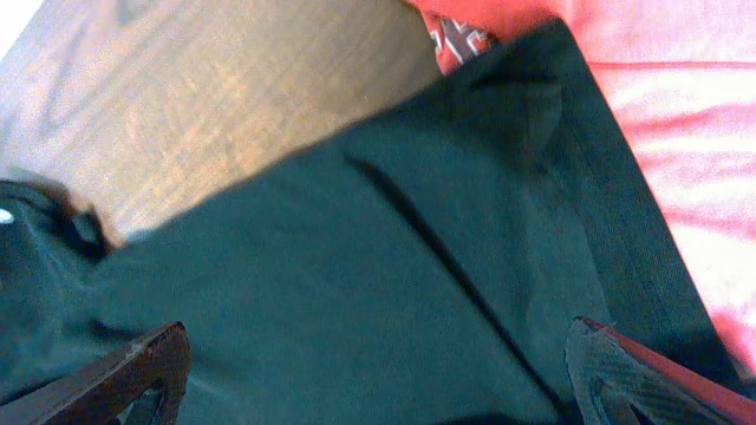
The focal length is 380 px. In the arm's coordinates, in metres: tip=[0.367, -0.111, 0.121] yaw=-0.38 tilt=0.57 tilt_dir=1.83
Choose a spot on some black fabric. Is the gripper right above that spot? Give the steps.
Black fabric: pixel (376, 281)
Spot straight below the gripper: (456, 277)
Error right in the picture: about -0.048 m
Error up in the picture: about -0.005 m
Picture right, in the arm's axes = (cos(yaw), sin(yaw)) = (cos(-0.38), sin(-0.38)) = (0.929, -0.371)
Picture up, in the arm's axes = (-sin(yaw), cos(yaw)) = (0.371, 0.929)
Move = error right * picture right + error up * picture up = -0.048 * (0.929, -0.371) + (-0.005) * (0.371, 0.929) = (-0.046, 0.013) m
New position = tip + move = (0.367, -0.111) + (-0.046, 0.013) = (0.321, -0.098) m
Length of the move = sqrt((-0.046)^2 + 0.013^2) = 0.048 m
Lined up (within 0.02 m)? 0.048 >= 0.02, so no
